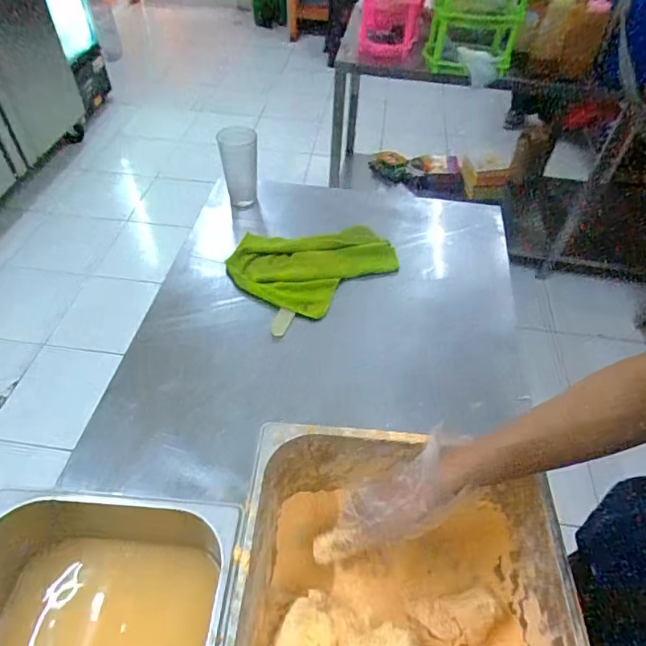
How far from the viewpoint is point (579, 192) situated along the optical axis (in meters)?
2.10

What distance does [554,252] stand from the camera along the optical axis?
7.101 feet

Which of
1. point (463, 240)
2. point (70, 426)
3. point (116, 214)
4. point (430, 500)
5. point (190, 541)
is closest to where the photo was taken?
point (430, 500)

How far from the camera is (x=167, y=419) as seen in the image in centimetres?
75.0

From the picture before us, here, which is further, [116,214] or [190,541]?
[116,214]

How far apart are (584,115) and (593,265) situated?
637mm

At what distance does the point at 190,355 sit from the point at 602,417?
61.7cm

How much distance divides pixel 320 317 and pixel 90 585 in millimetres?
543

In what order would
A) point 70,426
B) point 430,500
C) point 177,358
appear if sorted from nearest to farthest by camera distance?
point 430,500, point 177,358, point 70,426

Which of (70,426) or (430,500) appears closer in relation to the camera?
(430,500)

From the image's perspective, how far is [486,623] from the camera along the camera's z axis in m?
0.51

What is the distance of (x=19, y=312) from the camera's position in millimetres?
2095

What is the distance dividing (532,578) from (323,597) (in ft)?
0.74

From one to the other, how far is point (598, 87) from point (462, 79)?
54.3 centimetres

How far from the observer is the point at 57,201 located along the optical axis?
2247 millimetres

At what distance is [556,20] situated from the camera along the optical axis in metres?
1.49

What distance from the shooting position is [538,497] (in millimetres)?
527

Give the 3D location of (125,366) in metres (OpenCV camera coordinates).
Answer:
(-0.326, 0.072, 0.800)

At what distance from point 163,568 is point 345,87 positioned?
2.08 m

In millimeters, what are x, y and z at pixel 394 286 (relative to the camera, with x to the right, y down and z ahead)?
(144, -74, 984)

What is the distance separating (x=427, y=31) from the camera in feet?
5.39

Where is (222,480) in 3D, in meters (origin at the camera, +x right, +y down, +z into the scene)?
(-0.141, 0.222, 0.681)

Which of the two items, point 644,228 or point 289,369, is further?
point 644,228
